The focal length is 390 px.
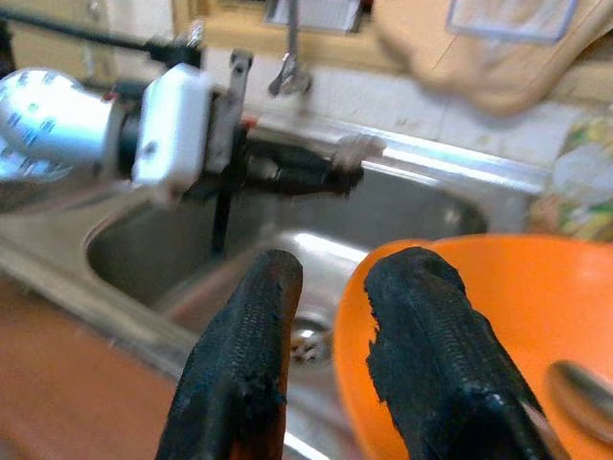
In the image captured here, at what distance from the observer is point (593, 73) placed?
1.515 ft

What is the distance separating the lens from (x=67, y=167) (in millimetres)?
218

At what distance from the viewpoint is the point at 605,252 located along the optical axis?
252mm

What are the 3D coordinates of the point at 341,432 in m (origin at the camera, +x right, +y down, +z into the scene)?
(0.018, 0.105, 0.196)

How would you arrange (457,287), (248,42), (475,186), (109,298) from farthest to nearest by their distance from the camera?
(248,42) > (475,186) > (109,298) > (457,287)

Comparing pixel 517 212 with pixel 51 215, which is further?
pixel 517 212

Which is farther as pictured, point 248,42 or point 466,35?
point 248,42

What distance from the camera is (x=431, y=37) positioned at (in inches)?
20.46

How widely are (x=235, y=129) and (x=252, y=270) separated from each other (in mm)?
121

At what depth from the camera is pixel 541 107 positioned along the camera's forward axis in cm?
49.2

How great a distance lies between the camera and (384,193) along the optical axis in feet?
1.782

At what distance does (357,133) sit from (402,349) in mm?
572

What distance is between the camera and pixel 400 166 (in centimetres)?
55.0

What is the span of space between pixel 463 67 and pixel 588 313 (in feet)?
1.233

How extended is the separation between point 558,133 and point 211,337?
56.3cm

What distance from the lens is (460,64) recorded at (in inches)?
19.99

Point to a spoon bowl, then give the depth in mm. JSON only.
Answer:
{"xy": [579, 393], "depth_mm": 217}

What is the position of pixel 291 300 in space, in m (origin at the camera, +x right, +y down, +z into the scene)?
(-0.003, 0.016, 0.085)
